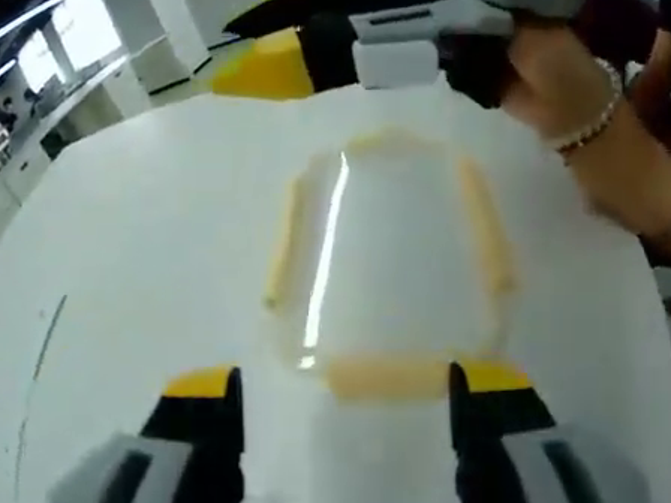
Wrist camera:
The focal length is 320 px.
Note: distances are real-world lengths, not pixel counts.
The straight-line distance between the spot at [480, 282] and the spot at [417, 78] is 13 cm.
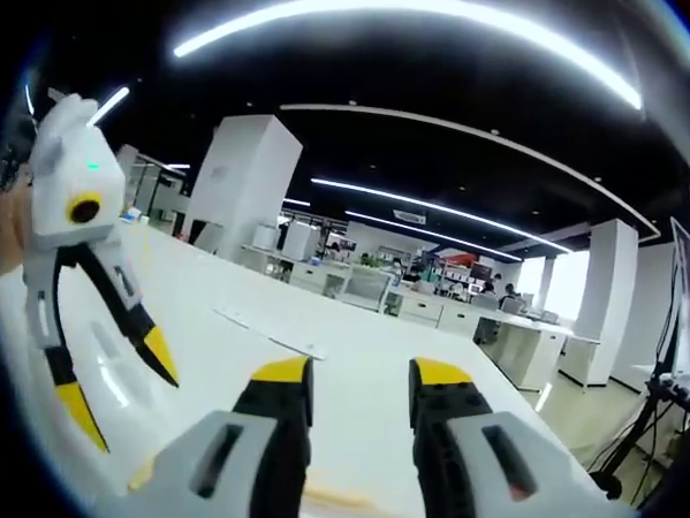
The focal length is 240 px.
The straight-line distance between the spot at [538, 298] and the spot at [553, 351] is 268 cm.
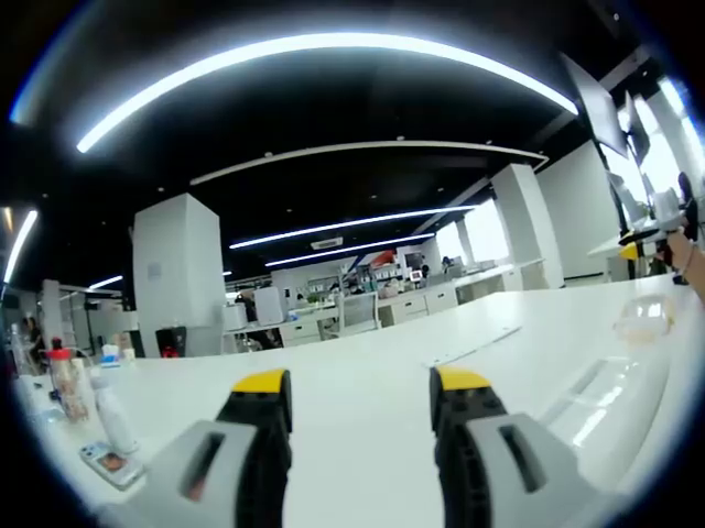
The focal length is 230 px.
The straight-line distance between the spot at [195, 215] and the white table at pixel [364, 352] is 301 cm.
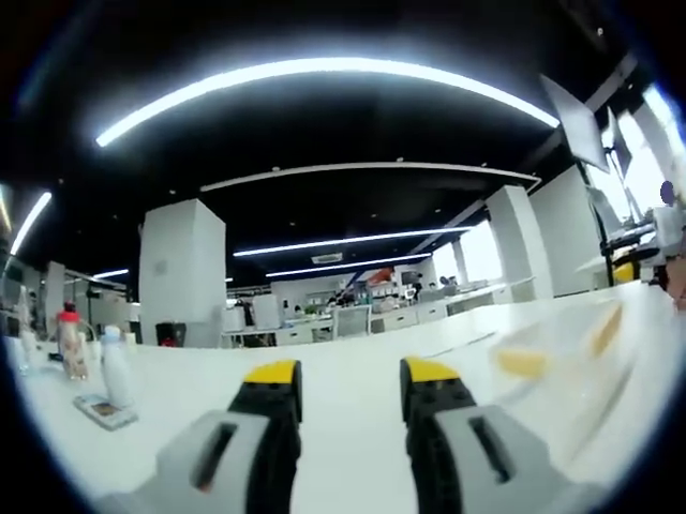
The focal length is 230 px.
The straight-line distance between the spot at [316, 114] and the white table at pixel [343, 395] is 237 cm.
